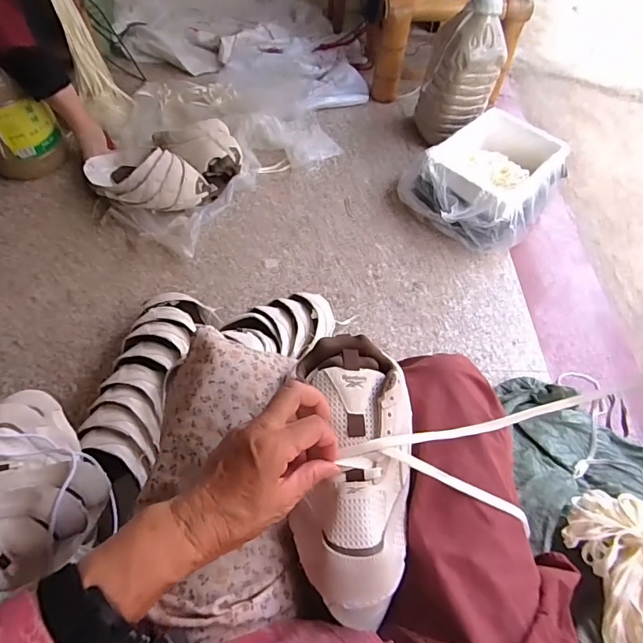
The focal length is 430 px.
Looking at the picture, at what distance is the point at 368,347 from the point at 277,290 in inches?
24.00

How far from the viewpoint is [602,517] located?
61.9 centimetres

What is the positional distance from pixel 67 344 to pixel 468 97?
3.982ft

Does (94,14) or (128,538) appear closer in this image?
(128,538)

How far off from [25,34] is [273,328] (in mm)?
829

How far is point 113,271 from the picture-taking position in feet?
3.321

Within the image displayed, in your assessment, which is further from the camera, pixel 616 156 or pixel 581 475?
pixel 616 156

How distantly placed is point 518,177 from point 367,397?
0.999 metres

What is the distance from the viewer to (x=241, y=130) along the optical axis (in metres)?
1.221

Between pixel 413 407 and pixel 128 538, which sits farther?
pixel 413 407

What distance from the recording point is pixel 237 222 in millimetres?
1123

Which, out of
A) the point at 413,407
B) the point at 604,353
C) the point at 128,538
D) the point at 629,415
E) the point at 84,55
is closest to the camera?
the point at 128,538

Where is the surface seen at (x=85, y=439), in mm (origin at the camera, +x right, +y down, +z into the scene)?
(-363, 182, 674)

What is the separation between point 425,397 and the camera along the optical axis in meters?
0.426

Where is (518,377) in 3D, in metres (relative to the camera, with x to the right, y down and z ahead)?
(0.428, 0.120, 0.920)

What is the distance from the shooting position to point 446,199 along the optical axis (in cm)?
106.6

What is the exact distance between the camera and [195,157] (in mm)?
1097

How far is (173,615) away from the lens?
0.315 metres

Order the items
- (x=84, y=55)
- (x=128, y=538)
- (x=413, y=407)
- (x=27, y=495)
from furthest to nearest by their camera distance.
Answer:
(x=84, y=55) > (x=27, y=495) > (x=413, y=407) > (x=128, y=538)

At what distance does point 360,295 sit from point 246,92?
0.846 meters

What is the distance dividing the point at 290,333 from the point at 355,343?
40.0 centimetres

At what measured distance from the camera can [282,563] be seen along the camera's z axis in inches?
14.49

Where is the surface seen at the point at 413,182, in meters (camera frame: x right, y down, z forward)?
(0.246, -0.374, 1.130)
